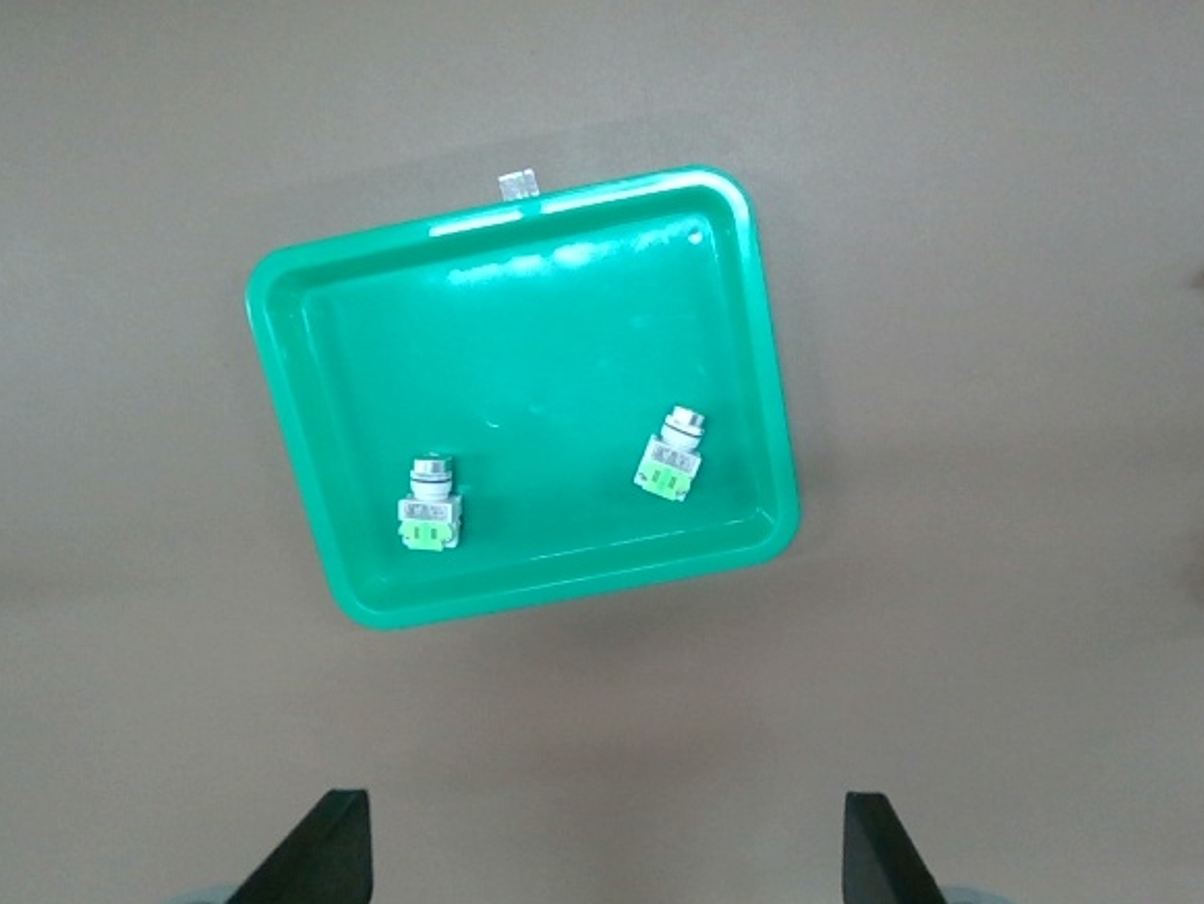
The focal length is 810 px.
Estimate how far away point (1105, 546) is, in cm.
58.8
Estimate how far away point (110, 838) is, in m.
0.64
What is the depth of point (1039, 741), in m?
0.62
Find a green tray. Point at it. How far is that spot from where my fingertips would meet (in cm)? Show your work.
Where the fingertips would meet: at (610, 810), depth ≈ 16.4 cm
Green tray: at (519, 336), depth ≈ 54.8 cm
Forward = object depth − fingertip depth = 54.8 − 16.4 = 38.4 cm
Right of the fingertips ≈ -8.7 cm
Down from the fingertips ≈ -17.8 cm
Distance = √(forward² + right² + down²) = √(38.4² + (-8.7)² + (-17.8)²) = 43.2 cm
